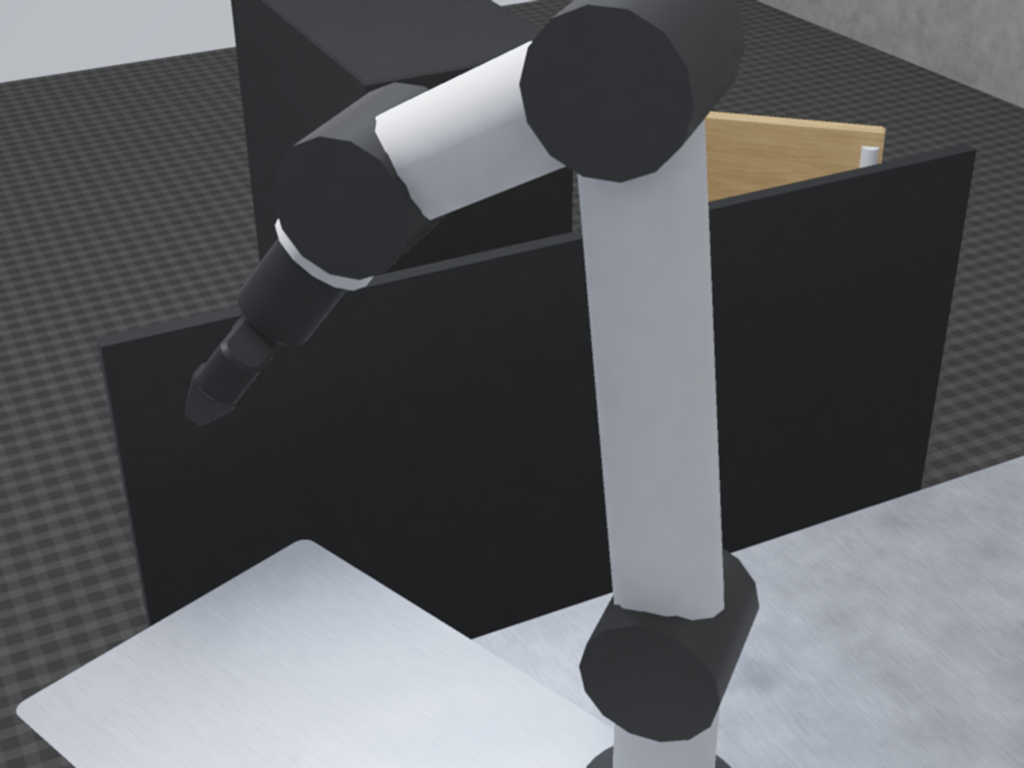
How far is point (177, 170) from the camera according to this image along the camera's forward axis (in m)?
4.454

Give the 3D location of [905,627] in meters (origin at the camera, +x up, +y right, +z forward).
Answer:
(-0.226, 0.366, 1.350)

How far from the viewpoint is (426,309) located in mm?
1571

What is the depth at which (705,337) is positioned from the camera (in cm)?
90.6

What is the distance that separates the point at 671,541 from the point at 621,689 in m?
0.126

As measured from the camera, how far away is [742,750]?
1218 millimetres

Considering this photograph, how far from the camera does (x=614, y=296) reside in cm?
88.2

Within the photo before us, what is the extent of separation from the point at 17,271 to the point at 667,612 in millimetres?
3245

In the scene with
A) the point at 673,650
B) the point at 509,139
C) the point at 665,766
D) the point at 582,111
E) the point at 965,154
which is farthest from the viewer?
the point at 965,154

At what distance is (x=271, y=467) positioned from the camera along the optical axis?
5.170 ft

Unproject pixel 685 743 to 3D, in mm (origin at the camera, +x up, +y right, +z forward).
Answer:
(-260, 125, 1049)

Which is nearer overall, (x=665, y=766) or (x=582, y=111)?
(x=582, y=111)

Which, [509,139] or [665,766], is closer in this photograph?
[509,139]

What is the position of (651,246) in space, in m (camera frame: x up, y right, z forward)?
(0.081, 0.082, 0.858)

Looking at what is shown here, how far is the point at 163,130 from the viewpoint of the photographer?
15.571ft

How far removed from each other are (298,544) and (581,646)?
1.049 ft

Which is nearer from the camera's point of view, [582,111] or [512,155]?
[582,111]

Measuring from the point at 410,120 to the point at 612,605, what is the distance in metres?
0.367

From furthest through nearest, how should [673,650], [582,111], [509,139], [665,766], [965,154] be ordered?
[965,154], [665,766], [673,650], [509,139], [582,111]

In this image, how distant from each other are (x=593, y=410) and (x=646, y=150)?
3.129 ft

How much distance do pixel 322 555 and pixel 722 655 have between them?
0.565 metres

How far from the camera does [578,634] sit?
1346mm

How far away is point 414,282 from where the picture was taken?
1548 mm
